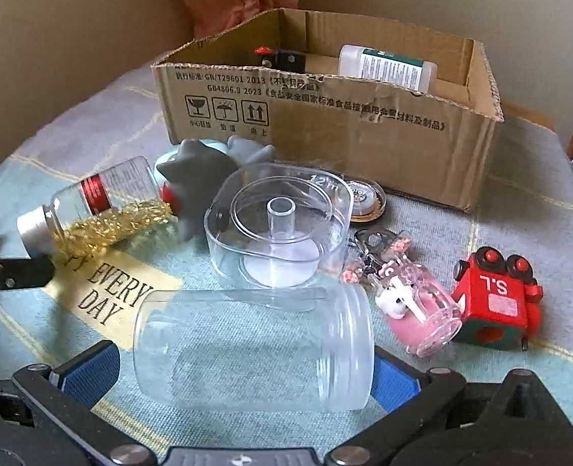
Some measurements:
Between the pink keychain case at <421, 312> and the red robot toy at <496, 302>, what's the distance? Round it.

4 cm

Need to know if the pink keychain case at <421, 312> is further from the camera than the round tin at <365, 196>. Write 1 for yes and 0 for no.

0

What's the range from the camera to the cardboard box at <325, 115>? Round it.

24 cm

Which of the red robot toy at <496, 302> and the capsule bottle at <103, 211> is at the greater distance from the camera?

the capsule bottle

